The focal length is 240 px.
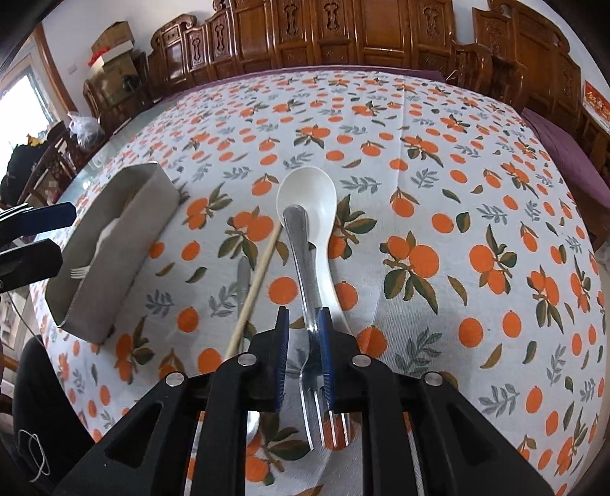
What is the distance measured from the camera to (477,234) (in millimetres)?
163

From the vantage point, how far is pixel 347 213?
0.639ft

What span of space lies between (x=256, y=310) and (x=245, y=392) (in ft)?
0.32

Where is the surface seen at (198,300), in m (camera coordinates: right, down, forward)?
(-0.085, 0.034, 0.174)

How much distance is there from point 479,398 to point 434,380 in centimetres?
9.2

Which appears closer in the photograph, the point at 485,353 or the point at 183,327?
the point at 485,353

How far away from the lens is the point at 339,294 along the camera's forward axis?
0.521ft

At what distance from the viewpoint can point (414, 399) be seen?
0.06 meters

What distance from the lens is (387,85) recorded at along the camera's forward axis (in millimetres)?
364

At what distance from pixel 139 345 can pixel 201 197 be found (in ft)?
0.56

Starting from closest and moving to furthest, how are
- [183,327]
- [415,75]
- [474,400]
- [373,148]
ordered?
1. [474,400]
2. [183,327]
3. [373,148]
4. [415,75]

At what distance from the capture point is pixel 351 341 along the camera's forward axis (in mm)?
97

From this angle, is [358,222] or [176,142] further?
[176,142]

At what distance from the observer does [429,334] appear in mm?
132

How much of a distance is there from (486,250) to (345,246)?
0.404ft

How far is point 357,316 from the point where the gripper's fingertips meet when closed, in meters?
0.04

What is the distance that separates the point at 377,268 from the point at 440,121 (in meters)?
0.28

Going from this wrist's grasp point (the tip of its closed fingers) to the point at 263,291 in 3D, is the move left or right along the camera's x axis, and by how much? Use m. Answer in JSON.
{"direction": "left", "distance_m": 0.031}

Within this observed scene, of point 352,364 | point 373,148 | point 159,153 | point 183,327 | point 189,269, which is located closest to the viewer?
point 352,364

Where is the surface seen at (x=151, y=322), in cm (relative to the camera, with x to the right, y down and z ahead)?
(-13.3, 5.7, 16.9)

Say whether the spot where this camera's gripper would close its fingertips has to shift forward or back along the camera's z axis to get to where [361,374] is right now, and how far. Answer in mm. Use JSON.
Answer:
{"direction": "back", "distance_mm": 57}

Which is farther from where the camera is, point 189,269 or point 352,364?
point 189,269

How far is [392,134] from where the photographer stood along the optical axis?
0.25m

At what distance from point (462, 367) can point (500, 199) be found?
0.591ft

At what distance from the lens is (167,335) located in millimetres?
161

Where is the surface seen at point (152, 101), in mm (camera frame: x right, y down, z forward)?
(-1261, -1299, 1322)

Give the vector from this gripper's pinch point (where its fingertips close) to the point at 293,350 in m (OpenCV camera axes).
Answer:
(-0.008, 0.024, 0.014)
